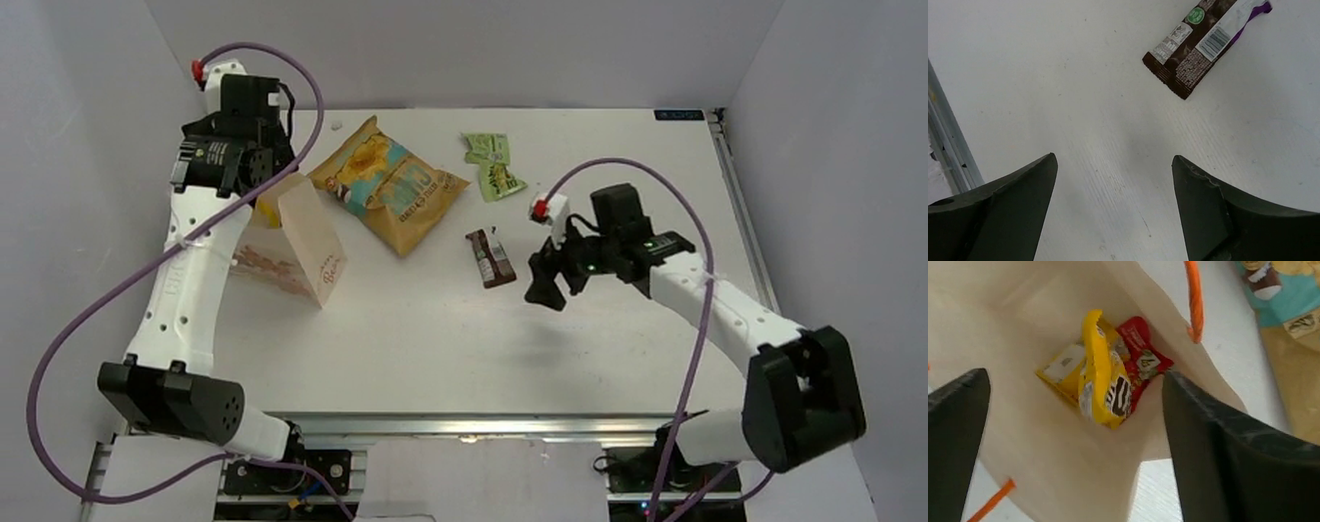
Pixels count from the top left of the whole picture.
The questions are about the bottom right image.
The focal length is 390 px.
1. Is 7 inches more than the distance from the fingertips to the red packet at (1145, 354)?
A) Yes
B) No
B
